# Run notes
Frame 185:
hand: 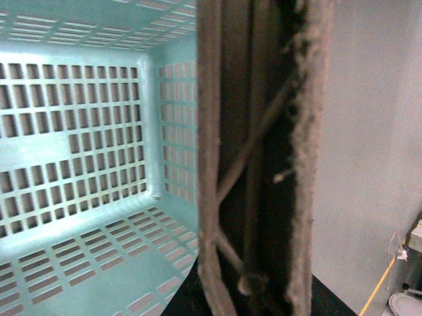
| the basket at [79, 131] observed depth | 30.1 cm |
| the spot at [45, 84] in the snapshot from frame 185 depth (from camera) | 26.7 cm |
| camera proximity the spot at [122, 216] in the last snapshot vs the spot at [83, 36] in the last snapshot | The spot at [83, 36] in the last snapshot |
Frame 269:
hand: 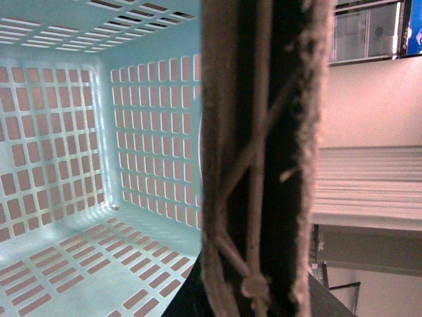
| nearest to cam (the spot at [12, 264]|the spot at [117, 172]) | The spot at [12, 264] |
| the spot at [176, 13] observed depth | 20.4 cm |
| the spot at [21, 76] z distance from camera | 25.8 cm |
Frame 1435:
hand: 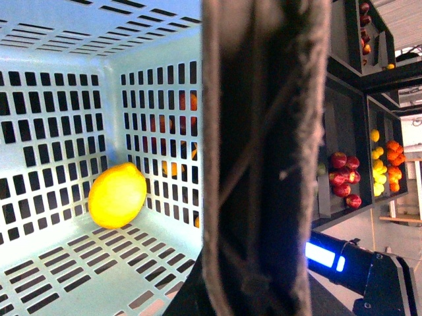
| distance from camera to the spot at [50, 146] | 28.1 cm |
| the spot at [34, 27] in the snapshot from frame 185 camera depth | 21.3 cm |
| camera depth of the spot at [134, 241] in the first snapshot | 31.1 cm |
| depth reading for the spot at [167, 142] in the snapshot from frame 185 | 35.0 cm |
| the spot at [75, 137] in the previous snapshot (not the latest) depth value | 31.5 cm |
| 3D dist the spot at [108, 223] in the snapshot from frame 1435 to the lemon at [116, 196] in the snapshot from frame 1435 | 3.5 cm |
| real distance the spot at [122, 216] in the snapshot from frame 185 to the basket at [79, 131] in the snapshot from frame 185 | 12.1 cm |
